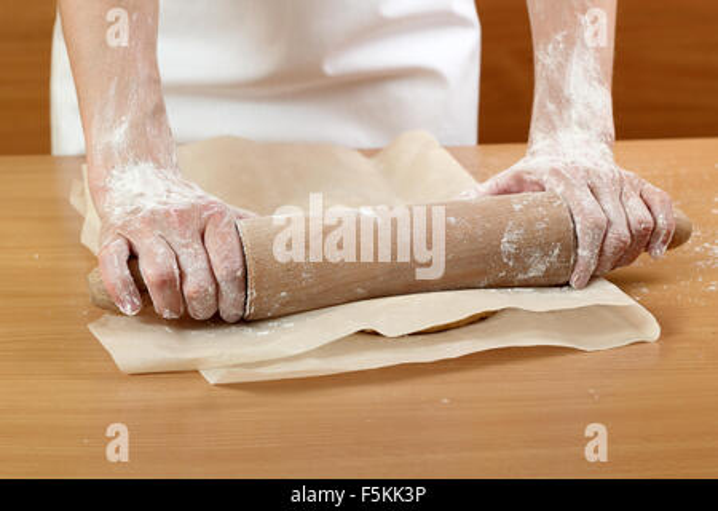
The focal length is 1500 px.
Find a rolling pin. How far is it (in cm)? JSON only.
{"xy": [399, 254], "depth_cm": 105.1}
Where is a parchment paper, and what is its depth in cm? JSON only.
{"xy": [383, 315], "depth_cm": 103.1}
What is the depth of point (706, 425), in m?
0.92
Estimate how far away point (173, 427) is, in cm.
92.3
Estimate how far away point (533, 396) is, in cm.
95.5
